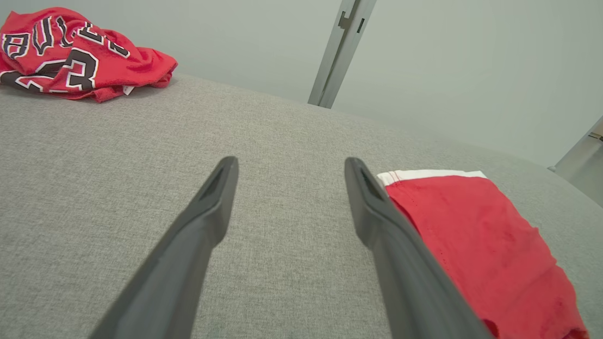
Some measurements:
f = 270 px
whether the folded garment seen at [478, 246] is farther from the viewer than the jersey seen at [60, 54]
(yes/no) no
What is the distance between the camera and the point at [416, 111]? No need to be exact. Write numbers in words. eight hundred twenty-seven millimetres
Verify: the point at [109, 2] has smaller depth from the camera than the point at [269, 308]. (yes/no) no
Check whether the distance from the camera to the point at [428, 167] exceeds 800 millimetres. (yes/no) no
Which one is deeper in the image, the point at [302, 132] or the point at [534, 231]? the point at [302, 132]
Please compute the straight-line distance between the point at [302, 132] and the folded garment seen at [478, 246]. No need to be exact. Write numbers in words. two hundred twenty-five millimetres
What's the distance to the point at [372, 184] from the camera position? No need to be exact. Write numbers in words. ninety millimetres
